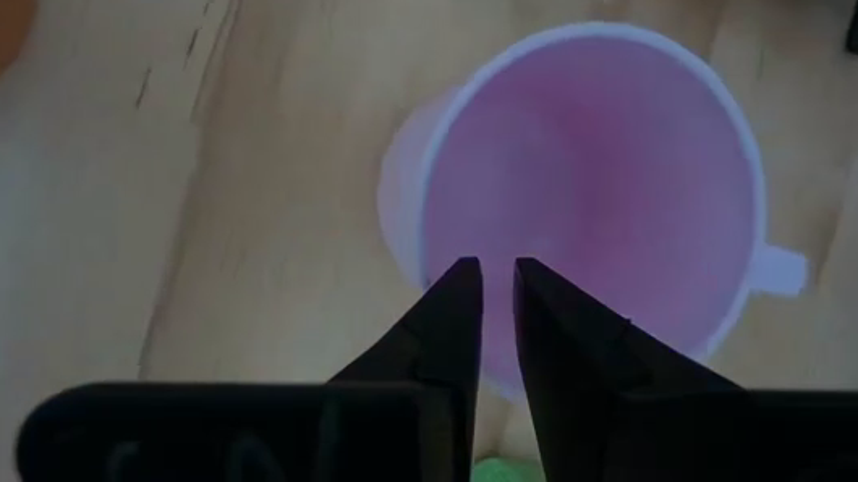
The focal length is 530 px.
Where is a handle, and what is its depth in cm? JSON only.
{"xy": [777, 277], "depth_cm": 24.9}
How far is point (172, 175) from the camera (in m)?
0.18
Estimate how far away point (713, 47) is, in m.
0.23
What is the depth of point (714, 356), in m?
0.24
